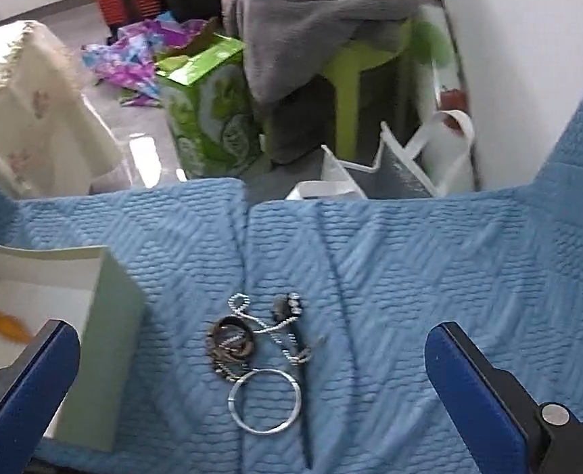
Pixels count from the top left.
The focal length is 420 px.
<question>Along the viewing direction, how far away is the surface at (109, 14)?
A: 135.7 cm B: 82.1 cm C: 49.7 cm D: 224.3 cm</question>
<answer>A: 135.7 cm</answer>
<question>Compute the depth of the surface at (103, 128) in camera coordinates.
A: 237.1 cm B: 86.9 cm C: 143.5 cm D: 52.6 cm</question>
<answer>B: 86.9 cm</answer>
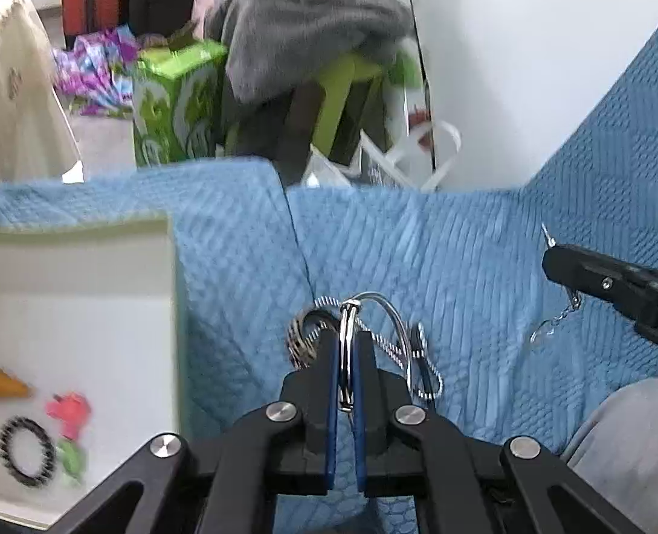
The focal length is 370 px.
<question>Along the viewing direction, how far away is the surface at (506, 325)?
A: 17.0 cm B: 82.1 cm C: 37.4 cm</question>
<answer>C: 37.4 cm</answer>
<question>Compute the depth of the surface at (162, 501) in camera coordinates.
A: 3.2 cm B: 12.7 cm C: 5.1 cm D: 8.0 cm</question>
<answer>C: 5.1 cm</answer>
